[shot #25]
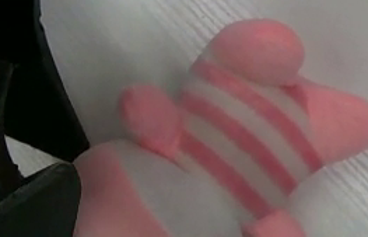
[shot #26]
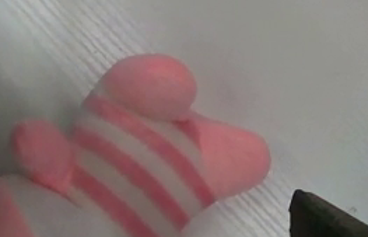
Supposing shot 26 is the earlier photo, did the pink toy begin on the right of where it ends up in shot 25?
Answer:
no
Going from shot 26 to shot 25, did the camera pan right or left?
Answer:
left
